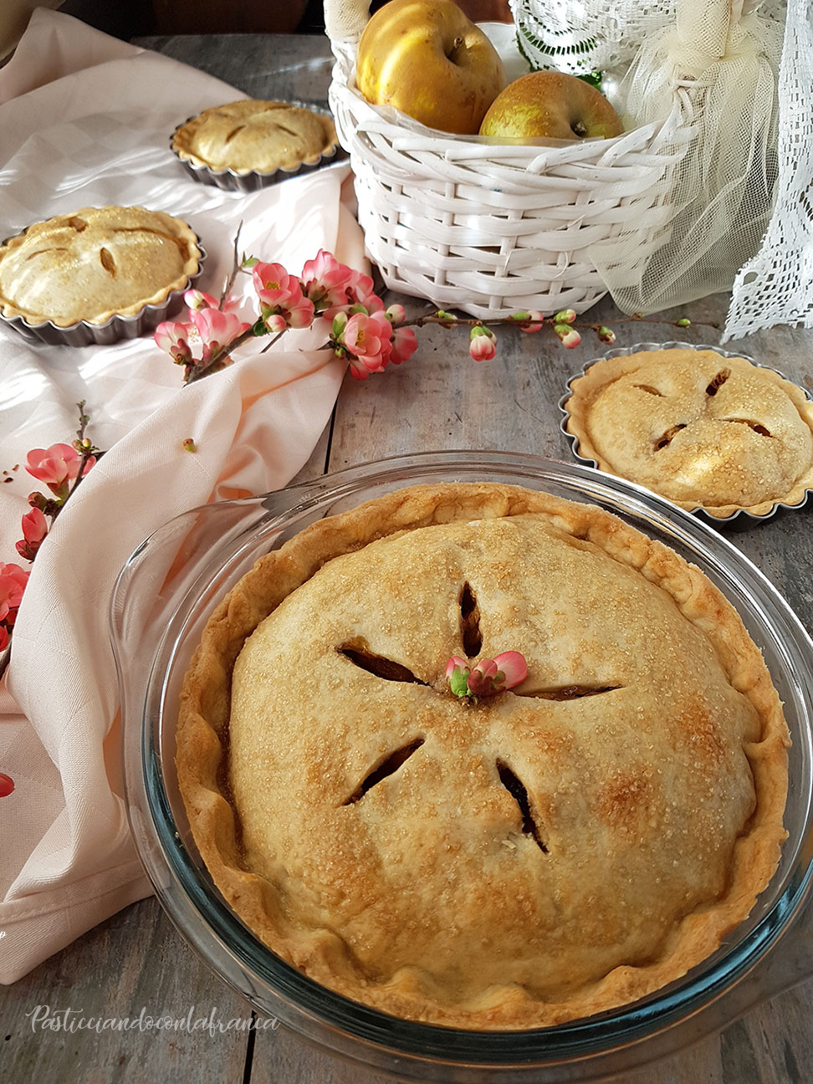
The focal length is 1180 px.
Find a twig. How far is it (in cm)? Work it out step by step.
Location: (233, 270)
Endpoints: (222, 308), (241, 220)
Size in pixels = sqrt((241 - 222)**2 + (308 - 220)**2) = 90 px
Real size ~ 5.2 cm
Distance = focal length * real size / size in pixels = 1180 * 5.2 / 90 = 68.2 cm
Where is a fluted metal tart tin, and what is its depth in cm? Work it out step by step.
Location: (256, 176)
Endpoints: (189, 174), (345, 152)
Size in pixels = sqrt((345 - 189)**2 + (174 - 152)**2) = 158 px
Real size ~ 11.1 cm
Distance = focal length * real size / size in pixels = 1180 * 11.1 / 158 = 82.9 cm
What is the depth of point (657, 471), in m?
0.614
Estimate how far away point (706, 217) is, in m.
0.702
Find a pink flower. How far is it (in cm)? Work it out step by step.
Location: (486, 674)
Endpoints: (447, 680), (527, 667)
Size in pixels = sqrt((527 - 447)**2 + (680 - 667)**2) = 81 px
Real size ~ 3.2 cm
Distance = focal length * real size / size in pixels = 1180 * 3.2 / 81 = 46.6 cm
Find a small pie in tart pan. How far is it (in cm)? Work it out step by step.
Location: (255, 142)
Endpoints: (172, 150), (337, 138)
Size in pixels = sqrt((337 - 172)**2 + (150 - 138)**2) = 165 px
Real size ~ 11.7 cm
Distance = focal length * real size / size in pixels = 1180 * 11.7 / 165 = 83.7 cm
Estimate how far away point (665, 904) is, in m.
0.447
